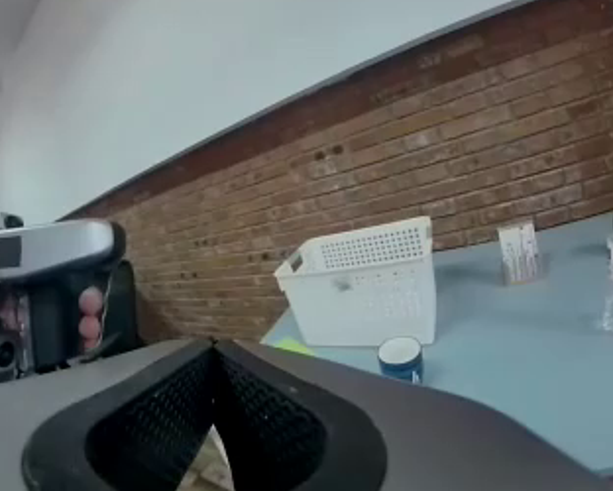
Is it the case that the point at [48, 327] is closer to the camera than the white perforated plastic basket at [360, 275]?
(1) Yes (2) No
(1)
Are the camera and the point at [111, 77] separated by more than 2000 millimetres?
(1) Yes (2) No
(2)
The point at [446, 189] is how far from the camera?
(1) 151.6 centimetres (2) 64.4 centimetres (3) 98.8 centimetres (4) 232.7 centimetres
(3)
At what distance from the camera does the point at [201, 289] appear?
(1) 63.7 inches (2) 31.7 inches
(1)
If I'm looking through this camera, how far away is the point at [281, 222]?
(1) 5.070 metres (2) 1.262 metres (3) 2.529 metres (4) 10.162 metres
(2)
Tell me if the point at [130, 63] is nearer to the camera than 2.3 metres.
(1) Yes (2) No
(1)
